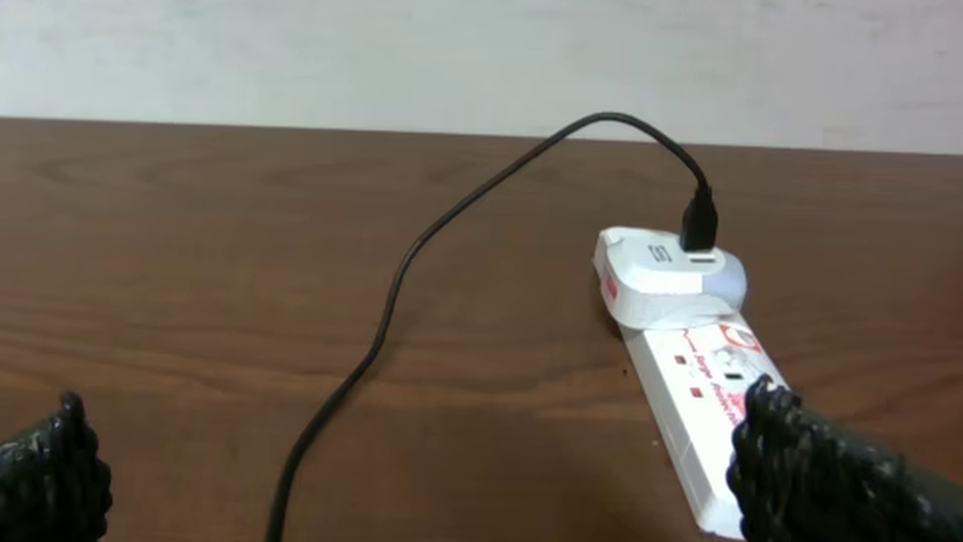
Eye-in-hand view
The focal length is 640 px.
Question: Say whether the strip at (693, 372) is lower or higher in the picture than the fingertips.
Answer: Higher

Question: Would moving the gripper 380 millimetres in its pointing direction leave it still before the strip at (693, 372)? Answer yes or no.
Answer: No

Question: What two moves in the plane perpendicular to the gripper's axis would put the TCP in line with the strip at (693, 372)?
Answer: Right: 13.6 centimetres, down: 11.6 centimetres

